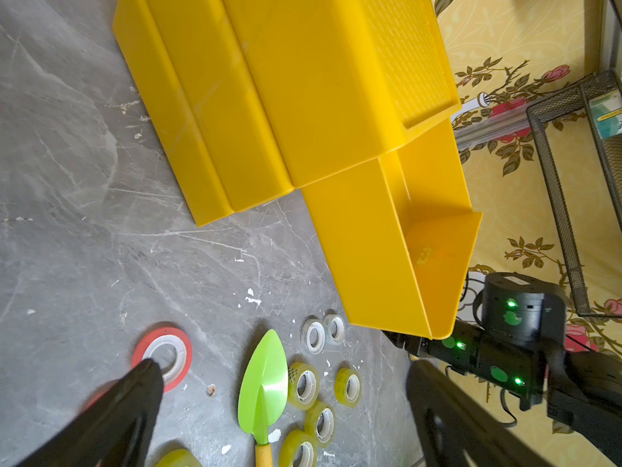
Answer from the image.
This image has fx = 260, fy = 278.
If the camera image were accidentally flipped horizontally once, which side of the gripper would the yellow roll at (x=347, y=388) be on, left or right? left
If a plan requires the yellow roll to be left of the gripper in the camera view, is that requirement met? no
